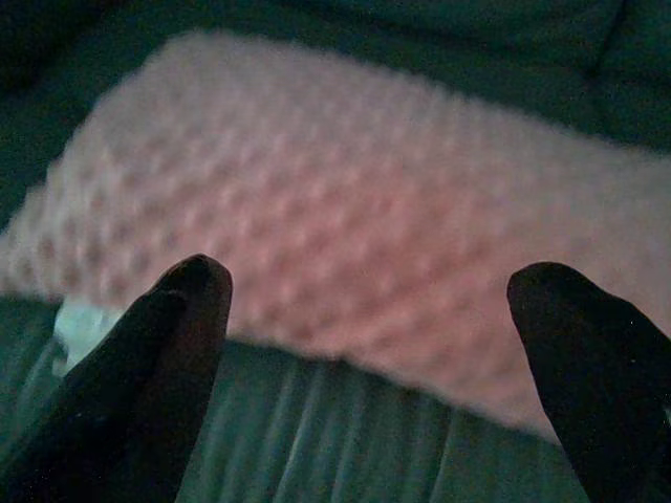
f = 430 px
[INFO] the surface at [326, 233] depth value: 7 in.
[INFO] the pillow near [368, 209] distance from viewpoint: 7 in.
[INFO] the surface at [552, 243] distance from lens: 7 in.
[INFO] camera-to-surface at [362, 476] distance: 9 in.
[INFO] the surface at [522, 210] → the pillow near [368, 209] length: 3 in.
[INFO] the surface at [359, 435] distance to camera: 9 in.
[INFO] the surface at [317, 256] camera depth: 7 in.
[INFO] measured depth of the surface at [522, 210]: 8 in.
